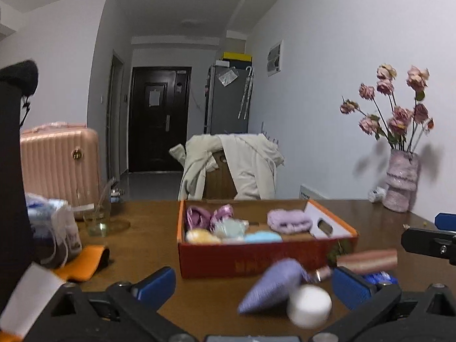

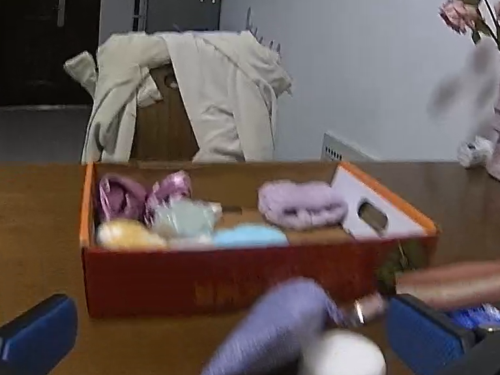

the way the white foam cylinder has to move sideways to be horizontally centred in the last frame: left.
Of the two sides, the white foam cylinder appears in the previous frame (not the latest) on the right.
